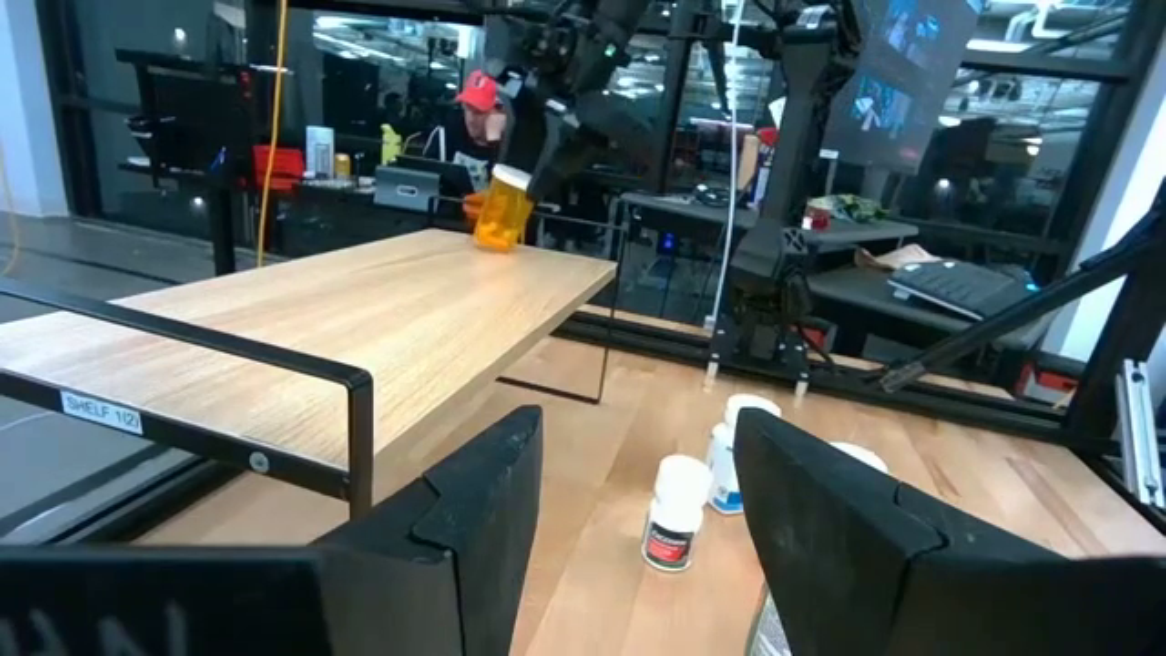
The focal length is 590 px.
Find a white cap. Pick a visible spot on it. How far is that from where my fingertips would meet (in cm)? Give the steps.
Where the fingertips would meet: pixel (642, 437), depth ≈ 11.0 cm
White cap: pixel (682, 474), depth ≈ 36.5 cm
Forward = object depth − fingertip depth = 36.5 − 11.0 = 25.5 cm
Right of the fingertips ≈ 4.8 cm
Down from the fingertips ≈ 6.8 cm
Total distance = √(forward² + right² + down²) = √(25.5² + 4.8² + 6.8²) = 26.8 cm
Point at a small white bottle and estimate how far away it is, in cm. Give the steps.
Pixel: (675, 522)
Opposite edges: (663, 568), (689, 458)
Apparent span = √((689 − 663)² + (568 − 458)²) = 113 px
True span ≈ 7.3 cm
Depth = focal length × true span ÷ apparent span = 590 × 7.3 ÷ 113 = 38.1 cm
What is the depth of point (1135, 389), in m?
0.59
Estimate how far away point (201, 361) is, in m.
0.25
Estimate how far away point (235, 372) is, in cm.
24.1
